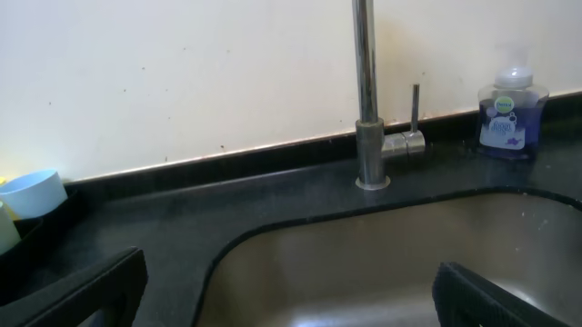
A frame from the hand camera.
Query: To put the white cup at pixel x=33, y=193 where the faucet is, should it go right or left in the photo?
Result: Right
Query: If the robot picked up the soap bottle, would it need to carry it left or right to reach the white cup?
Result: Left
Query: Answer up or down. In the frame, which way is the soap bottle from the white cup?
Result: Up
